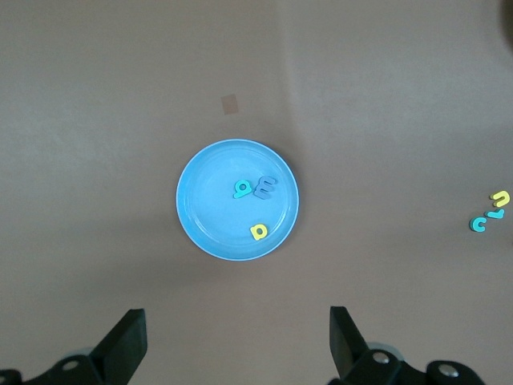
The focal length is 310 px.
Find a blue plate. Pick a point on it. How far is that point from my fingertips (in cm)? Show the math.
Where the fingertips would meet: pixel (239, 313), depth: about 16.4 cm
Blue plate: pixel (218, 220), depth: about 52.5 cm
Forward = object depth - fingertip depth = 52.5 - 16.4 = 36.1 cm
Right of the fingertips: about -5.8 cm
Down from the fingertips: about -2.2 cm
Total distance = sqrt(forward^2 + right^2 + down^2) = sqrt(36.1^2 + (-5.8)^2 + (-2.2)^2) = 36.6 cm
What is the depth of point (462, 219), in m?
0.521
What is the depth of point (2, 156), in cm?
52.3
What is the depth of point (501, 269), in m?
0.531
